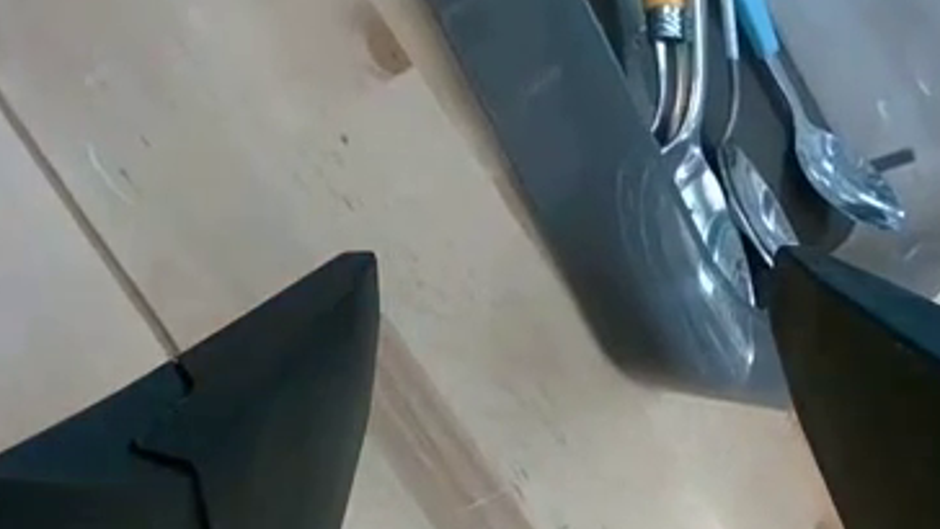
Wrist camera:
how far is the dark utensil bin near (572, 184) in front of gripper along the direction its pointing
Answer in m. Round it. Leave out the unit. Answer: 0.09
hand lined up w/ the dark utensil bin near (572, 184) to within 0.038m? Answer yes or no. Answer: Yes.
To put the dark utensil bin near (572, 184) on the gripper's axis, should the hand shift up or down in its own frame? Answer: down
